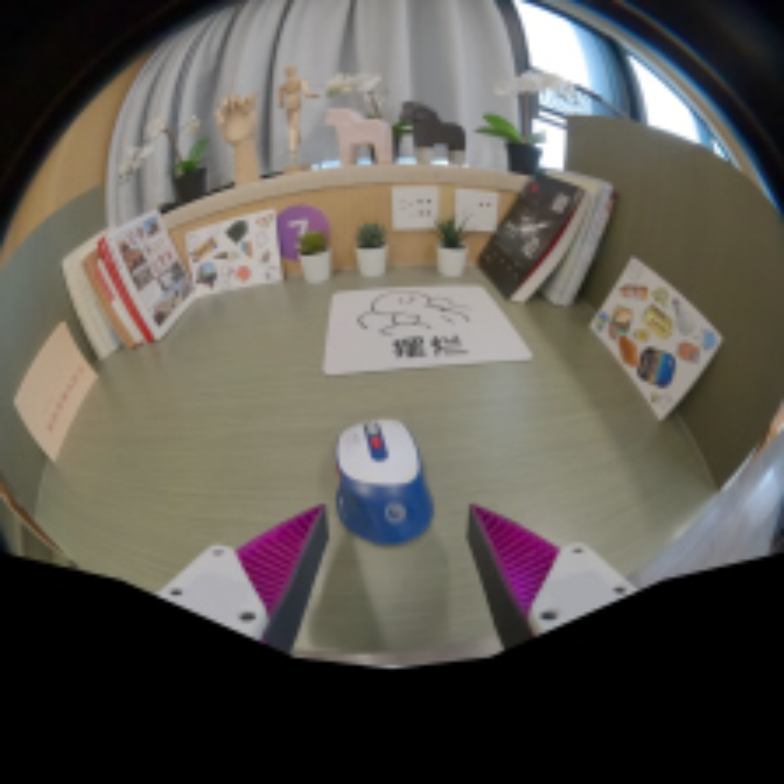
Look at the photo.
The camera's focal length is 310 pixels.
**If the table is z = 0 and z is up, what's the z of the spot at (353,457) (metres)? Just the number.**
0.039

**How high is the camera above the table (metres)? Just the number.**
0.227

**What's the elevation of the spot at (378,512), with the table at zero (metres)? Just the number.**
0.029

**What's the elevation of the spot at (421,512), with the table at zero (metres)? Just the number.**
0.019

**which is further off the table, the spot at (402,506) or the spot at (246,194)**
spot at (246,194)

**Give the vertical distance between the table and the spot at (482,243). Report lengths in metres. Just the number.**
0.047

